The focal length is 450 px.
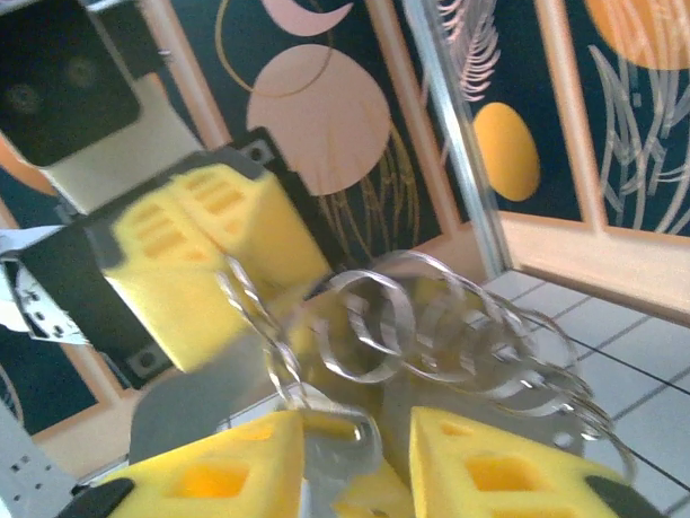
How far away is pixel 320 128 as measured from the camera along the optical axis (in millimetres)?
790

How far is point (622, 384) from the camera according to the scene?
508 millimetres

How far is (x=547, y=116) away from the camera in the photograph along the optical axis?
2.149 ft

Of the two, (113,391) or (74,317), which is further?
(113,391)

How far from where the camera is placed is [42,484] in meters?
0.427

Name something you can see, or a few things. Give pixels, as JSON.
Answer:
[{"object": "small brassy key", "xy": [344, 459]}]

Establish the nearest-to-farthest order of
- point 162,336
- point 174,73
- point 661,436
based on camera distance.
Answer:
point 162,336, point 661,436, point 174,73

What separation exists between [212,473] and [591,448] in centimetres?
49.3

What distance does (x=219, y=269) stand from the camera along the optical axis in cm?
9.8

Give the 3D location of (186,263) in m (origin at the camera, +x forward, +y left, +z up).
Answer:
(0.103, 0.037, -0.001)

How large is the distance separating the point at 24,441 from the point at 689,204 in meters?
0.755

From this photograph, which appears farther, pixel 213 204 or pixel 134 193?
pixel 134 193

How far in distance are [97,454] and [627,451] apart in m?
0.809

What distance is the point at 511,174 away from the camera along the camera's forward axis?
794 mm

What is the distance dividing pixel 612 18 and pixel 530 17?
0.422 feet

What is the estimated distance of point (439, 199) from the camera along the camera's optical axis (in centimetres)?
88.0

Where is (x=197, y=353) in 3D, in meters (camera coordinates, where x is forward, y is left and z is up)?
(0.110, 0.036, -0.024)

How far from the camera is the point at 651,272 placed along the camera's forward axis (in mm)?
601
